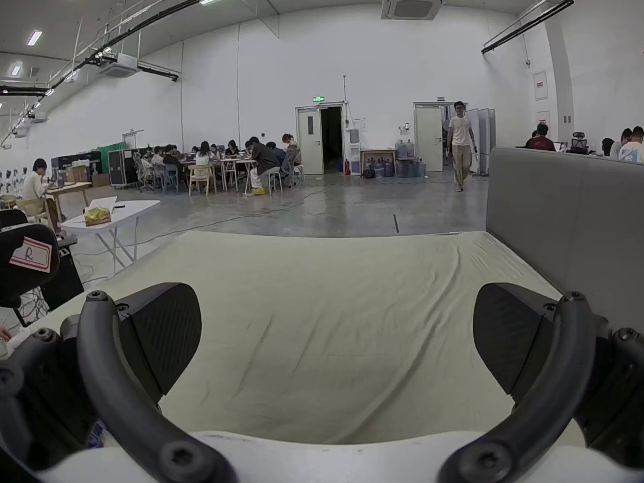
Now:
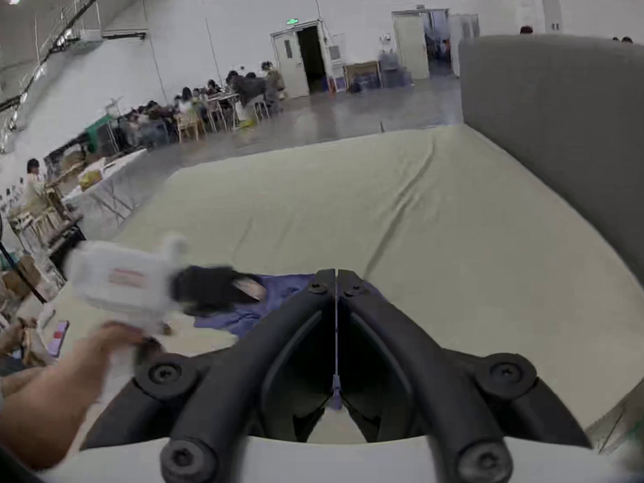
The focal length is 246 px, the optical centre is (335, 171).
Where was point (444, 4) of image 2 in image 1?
[463, 98]
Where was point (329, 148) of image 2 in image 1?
[353, 245]
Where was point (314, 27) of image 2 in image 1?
[338, 108]
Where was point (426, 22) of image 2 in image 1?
[444, 114]
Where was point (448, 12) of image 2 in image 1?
[466, 106]
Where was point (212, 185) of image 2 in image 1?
[226, 261]
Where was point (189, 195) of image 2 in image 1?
[200, 266]
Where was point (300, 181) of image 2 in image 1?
[324, 280]
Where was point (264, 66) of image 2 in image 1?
[285, 138]
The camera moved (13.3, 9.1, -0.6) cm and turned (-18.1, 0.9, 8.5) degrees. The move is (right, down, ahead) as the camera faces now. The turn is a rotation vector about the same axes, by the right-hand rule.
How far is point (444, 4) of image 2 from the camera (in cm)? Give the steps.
Match in image 1: (463, 98)
Lens distortion: too large to triangulate
Depth by eye ~ 564.5 cm
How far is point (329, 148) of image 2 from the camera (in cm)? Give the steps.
Match in image 1: (353, 245)
Lens distortion: small
Corrected for the turn = (353, 245) rotated by (18.1, -0.9, -8.5) degrees = (353, 162)
Parallax in x = 353 - 329 = 24 px
Pixels from centre = 353 - 335 = 18 px
Depth = (focal length * move right - pixels from centre * move ahead) / parallax = (246 * 13.3 - 18 * (-0.6)) / 24 = (3271.8 - (-10.8)) / 24 = 3282.6 / 24 = 136.8 cm
